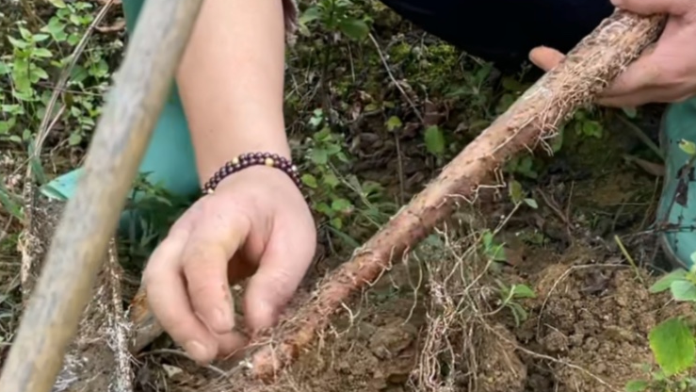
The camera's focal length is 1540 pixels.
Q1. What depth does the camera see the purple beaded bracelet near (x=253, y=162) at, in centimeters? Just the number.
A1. 91.0

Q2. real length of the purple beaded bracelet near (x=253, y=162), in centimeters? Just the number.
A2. 5.5

